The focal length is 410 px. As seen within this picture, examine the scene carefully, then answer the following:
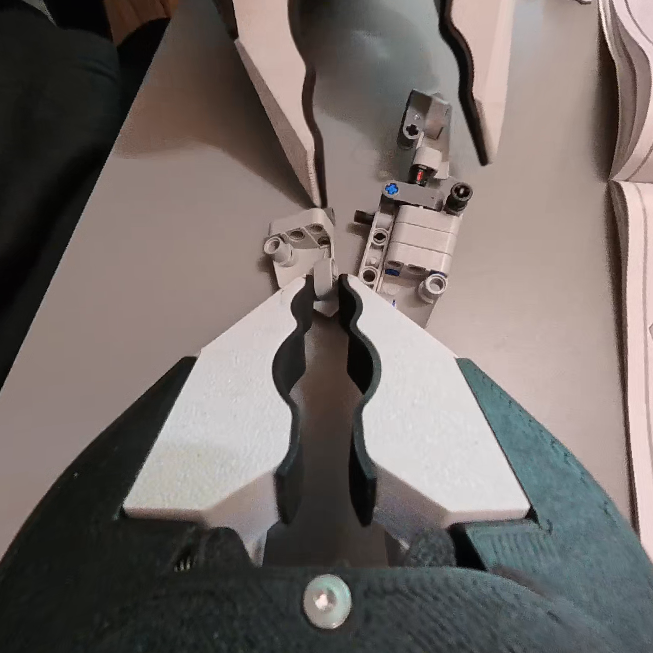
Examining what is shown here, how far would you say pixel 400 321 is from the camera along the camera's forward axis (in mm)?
107

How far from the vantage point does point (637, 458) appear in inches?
5.56

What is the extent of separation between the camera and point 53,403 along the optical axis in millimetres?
152

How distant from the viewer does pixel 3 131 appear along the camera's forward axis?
0.590 feet

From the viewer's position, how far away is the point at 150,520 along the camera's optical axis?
63 millimetres

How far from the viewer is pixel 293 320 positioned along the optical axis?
10.7cm

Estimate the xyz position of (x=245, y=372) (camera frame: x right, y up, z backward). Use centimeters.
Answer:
(-1.8, -1.0, -9.0)

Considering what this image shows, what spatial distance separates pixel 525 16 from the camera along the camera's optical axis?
0.202 m

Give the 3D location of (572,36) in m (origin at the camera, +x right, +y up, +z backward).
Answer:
(0.121, 0.143, -0.197)

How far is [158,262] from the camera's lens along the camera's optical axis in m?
0.168

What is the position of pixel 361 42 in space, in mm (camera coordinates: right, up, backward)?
(17, 142, -199)

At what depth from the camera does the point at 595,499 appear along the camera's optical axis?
66 mm
